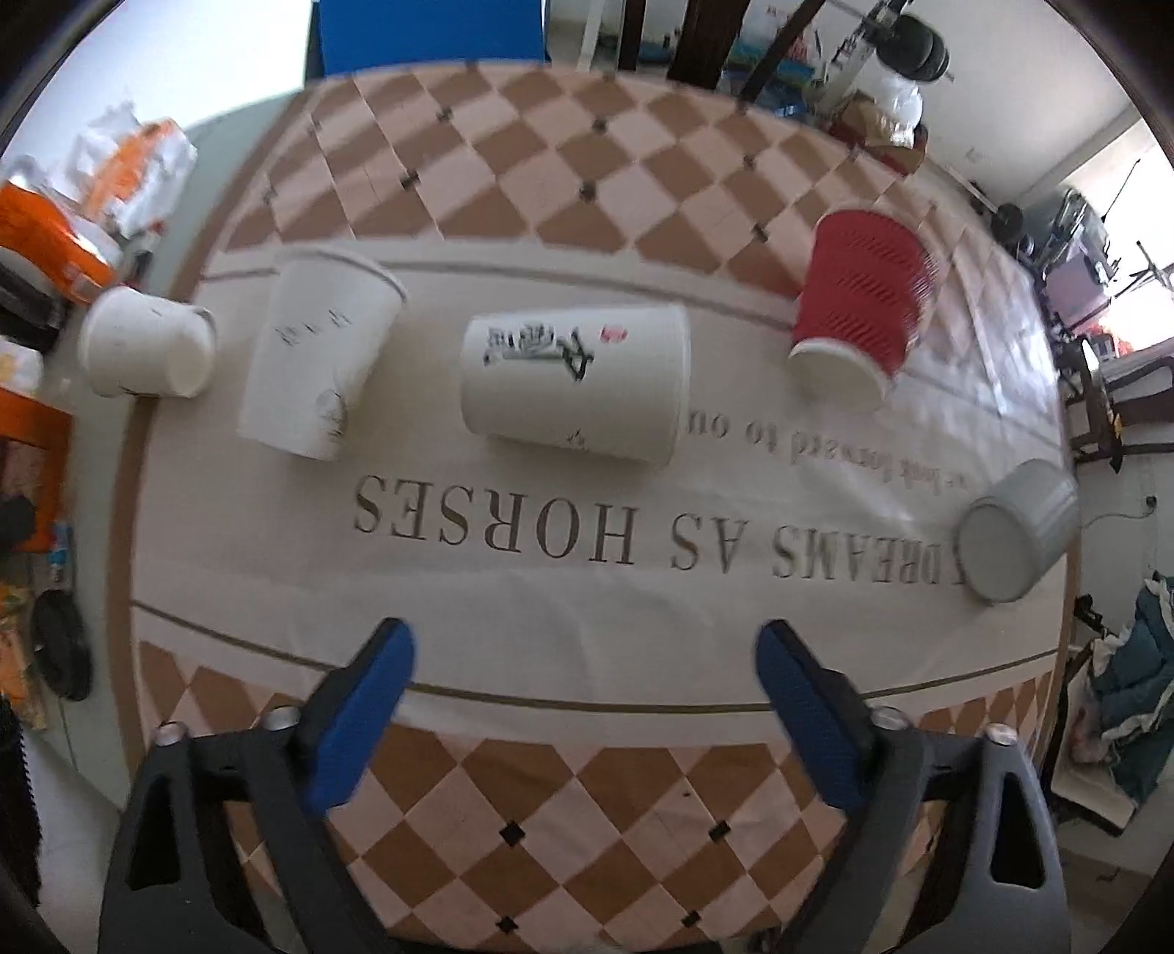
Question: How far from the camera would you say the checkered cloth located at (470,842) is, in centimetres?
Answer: The checkered cloth located at (470,842) has a depth from the camera of 19.4 centimetres.

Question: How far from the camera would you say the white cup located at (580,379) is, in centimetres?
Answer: The white cup located at (580,379) has a depth from the camera of 16.7 centimetres.

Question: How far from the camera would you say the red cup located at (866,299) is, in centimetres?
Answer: The red cup located at (866,299) has a depth from the camera of 18.8 centimetres.

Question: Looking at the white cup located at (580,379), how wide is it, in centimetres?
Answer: The white cup located at (580,379) measures 5.8 centimetres across.

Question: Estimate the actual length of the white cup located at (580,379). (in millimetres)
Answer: In real life, the white cup located at (580,379) is about 89 millimetres long.

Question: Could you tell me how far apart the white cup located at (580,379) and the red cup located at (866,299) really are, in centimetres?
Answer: The red cup located at (866,299) lies at a distance from the white cup located at (580,379) of about 16.4 centimetres.

